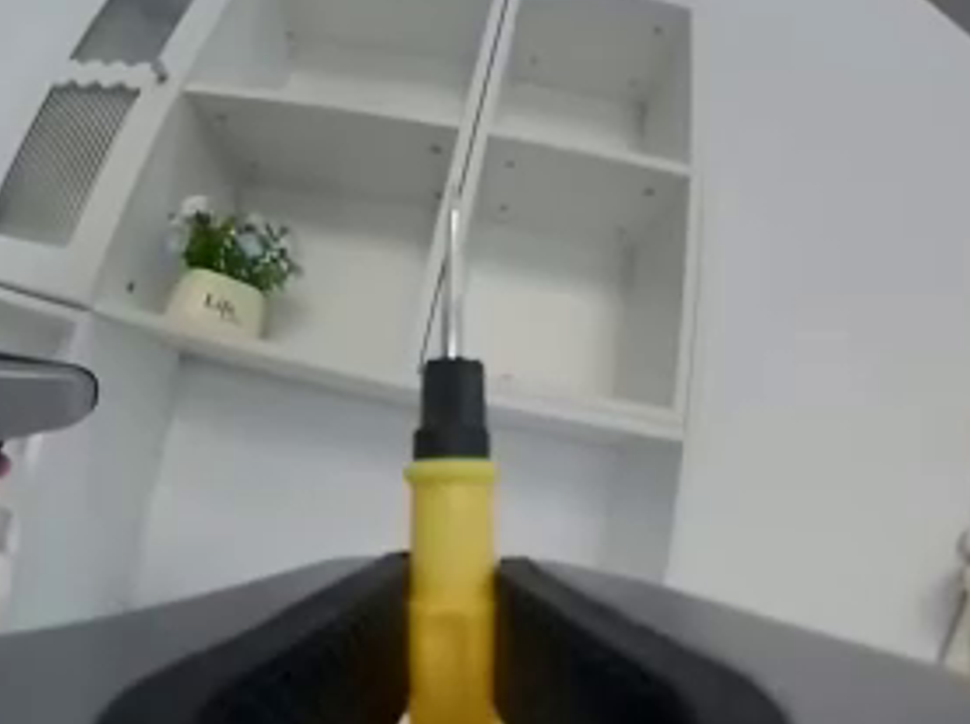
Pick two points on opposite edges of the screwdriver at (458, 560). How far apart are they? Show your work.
True size ≈ 1.8 cm
Edges: (406, 562), (494, 560)
Size in the image = √((494 - 406)² + (562 - 560)²) = 88 px
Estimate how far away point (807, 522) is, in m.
0.712
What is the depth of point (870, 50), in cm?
101.8
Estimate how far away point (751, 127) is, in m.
0.922
